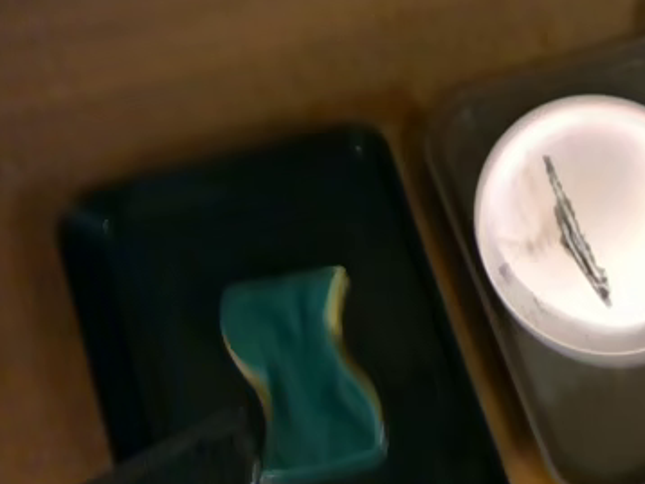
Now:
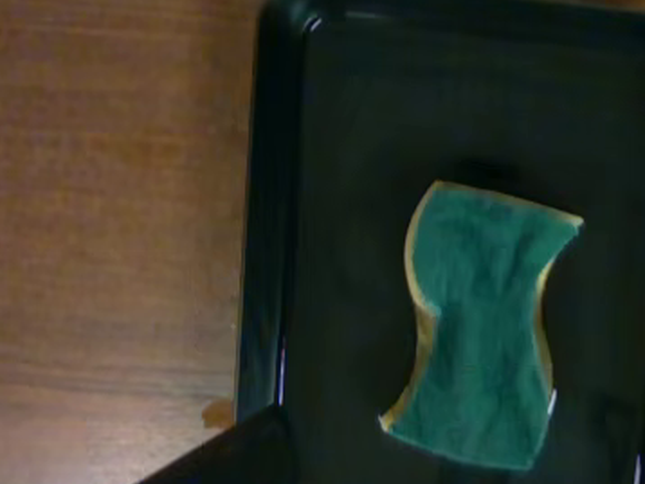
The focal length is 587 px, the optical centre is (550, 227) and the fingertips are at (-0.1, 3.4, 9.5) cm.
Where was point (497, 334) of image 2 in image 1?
[310, 368]
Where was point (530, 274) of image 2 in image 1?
[315, 316]
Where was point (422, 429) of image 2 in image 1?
[283, 460]
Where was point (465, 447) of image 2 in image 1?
[320, 456]
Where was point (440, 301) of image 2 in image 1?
[262, 365]
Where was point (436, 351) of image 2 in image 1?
[274, 401]
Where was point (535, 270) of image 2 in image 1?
[318, 312]
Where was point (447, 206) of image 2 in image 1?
[239, 298]
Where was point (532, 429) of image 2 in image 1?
[365, 422]
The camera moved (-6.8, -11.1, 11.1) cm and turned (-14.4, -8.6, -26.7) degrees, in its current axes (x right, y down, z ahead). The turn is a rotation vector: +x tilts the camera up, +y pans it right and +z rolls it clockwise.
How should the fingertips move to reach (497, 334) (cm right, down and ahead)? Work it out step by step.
Same point in image 1: (310, 368)
Lens distortion: small
Without the rotation = (310, 368) rotated by (14.4, 8.6, 26.7) degrees = (404, 124)
Parallax in y = 124 − 334 = -210 px
Pixels from centre = 124 − 227 = -103 px
Depth = (focal length × move down − pixels from centre × move ahead) / parallax = (587 × (-11.1) − (-103) × 11.1) / (-210) = (-6515.7 − (-1143.3)) / (-210) = -5372.4 / (-210) = 25.6 cm
Right of the camera = (x − centre x) × depth / focal length = (497 − 550) × 25.6 / 587 = -2.3 cm
Down from the camera = (y − centre y) × depth / focal length = (334 − 227) × 25.6 / 587 = 4.7 cm
Offset = (right, down, depth) − fingertips = (-2.3, 4.7, 25.6) − (-0.1, 3.4, 9.5) = (-2.2, 1.3, 16.1) cm
Would closing now pinch that exact spot? no
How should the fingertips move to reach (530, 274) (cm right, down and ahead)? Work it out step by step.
Same point in image 1: (315, 316)
Lens distortion: small
Without the rotation = (315, 316) rotated by (14.4, 8.6, 26.7) degrees = (426, 80)
Parallax in y = 80 − 274 = -194 px
Pixels from centre = 80 − 227 = -147 px
Depth = (focal length × move down − pixels from centre × move ahead) / parallax = (587 × (-11.1) − (-147) × 11.1) / (-194) = (-6515.7 − (-1631.7)) / (-194) = -4884 / (-194) = 25.2 cm
Right of the camera = (x − centre x) × depth / focal length = (530 − 550) × 25.2 / 587 = -0.9 cm
Down from the camera = (y − centre y) × depth / focal length = (274 − 227) × 25.2 / 587 = 2.0 cm
Offset = (right, down, depth) − fingertips = (-0.9, 2.0, 25.2) − (-0.1, 3.4, 9.5) = (-0.8, -1.4, 15.7) cm
Would closing now pinch that exact spot? no
